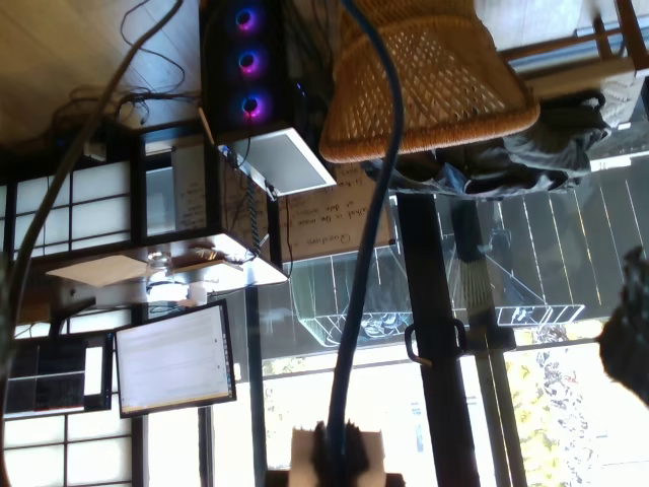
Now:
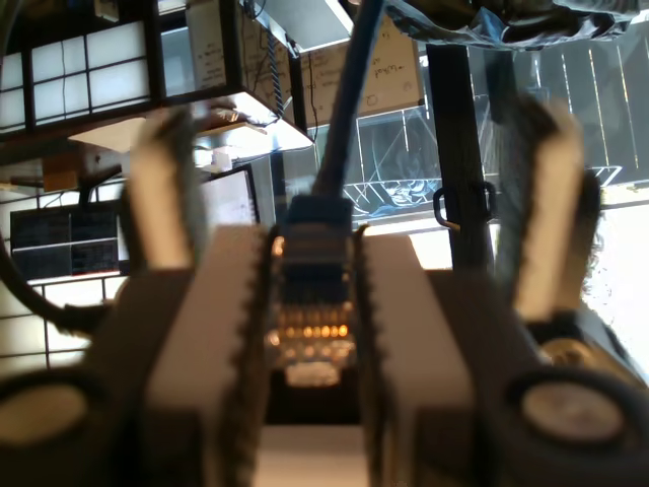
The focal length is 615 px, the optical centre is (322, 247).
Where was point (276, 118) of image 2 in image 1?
[252, 256]
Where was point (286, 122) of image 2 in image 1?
[262, 259]
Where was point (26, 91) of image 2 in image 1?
[8, 223]
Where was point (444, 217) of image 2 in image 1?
[416, 353]
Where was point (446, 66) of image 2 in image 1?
[414, 207]
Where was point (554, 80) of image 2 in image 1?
[516, 224]
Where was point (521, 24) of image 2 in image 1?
[482, 178]
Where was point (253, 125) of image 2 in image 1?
[230, 262]
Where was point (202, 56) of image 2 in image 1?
[184, 194]
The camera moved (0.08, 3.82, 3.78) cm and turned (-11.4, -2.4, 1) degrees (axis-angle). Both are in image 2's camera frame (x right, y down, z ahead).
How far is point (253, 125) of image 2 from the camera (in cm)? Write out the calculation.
Match in image 1: (230, 262)
Lens distortion: small
Without the rotation = (230, 262) rotated by (11.4, 2.4, -1) degrees = (254, 140)
Disparity in y = 140 - 125 = 15 px
Pixels from centre = 140 - 247 = -107 px
Depth = (focal length * move down - pixels from centre * move ahead) / disparity = (615 * 3.82 - (-107) * 3.78) / 15 = (2349.3 - (-404.46)) / 15 = 2753.76 / 15 = 183.6 cm
